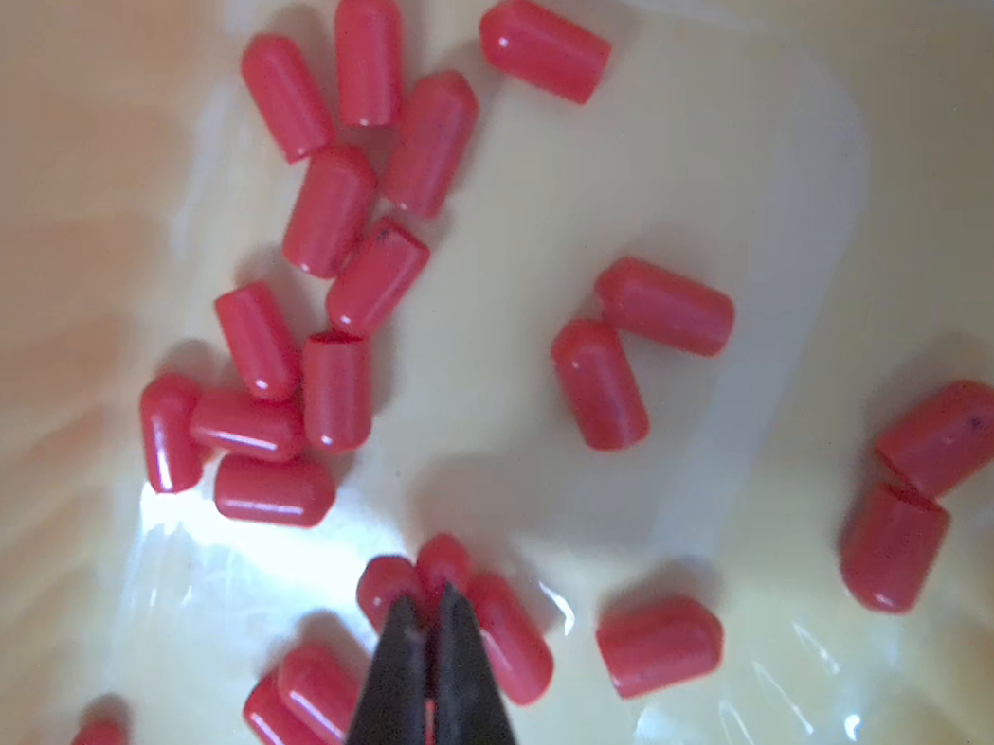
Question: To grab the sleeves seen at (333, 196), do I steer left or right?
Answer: Left

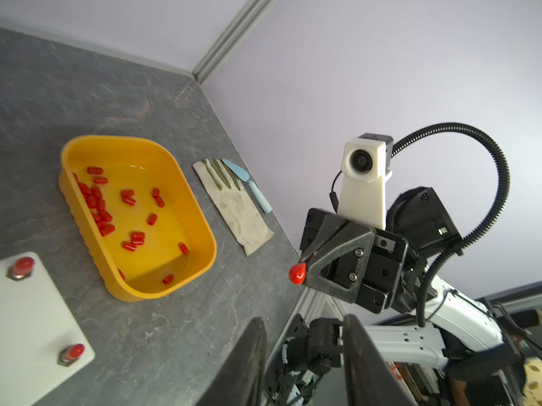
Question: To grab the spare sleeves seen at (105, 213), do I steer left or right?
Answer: Left

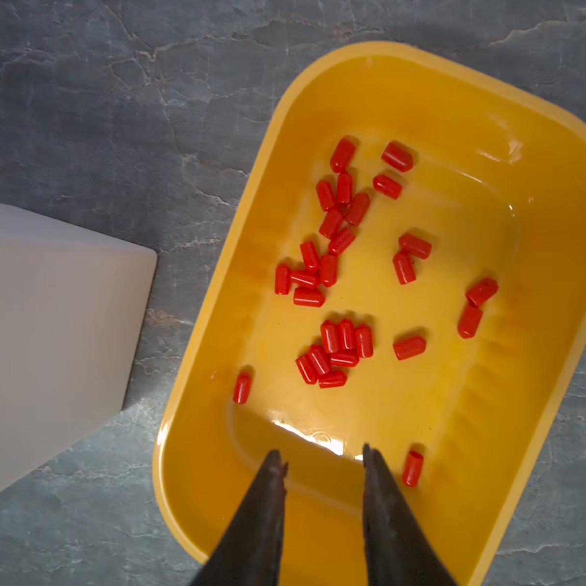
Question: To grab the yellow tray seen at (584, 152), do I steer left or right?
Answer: Right

